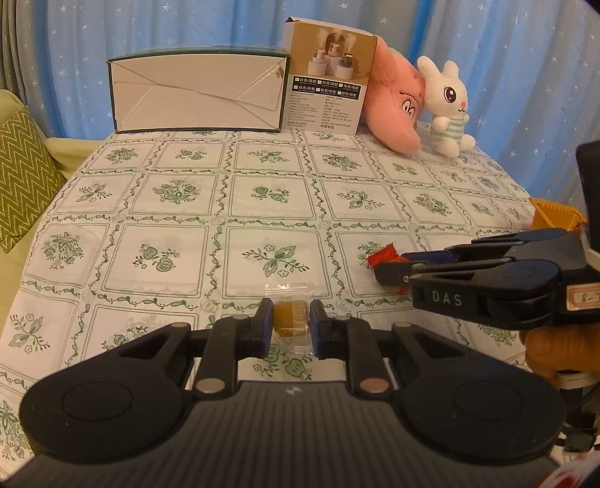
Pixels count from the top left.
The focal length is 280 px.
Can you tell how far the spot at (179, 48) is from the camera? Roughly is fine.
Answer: ~13 inches
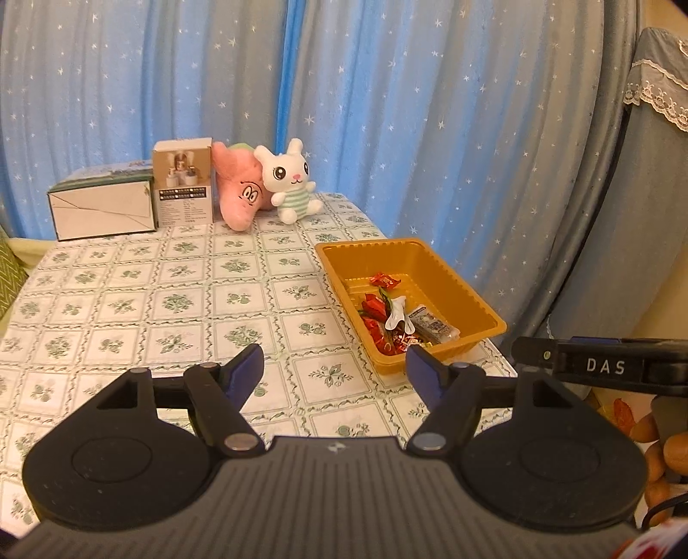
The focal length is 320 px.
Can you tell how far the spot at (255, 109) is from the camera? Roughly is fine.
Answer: ~30 inches
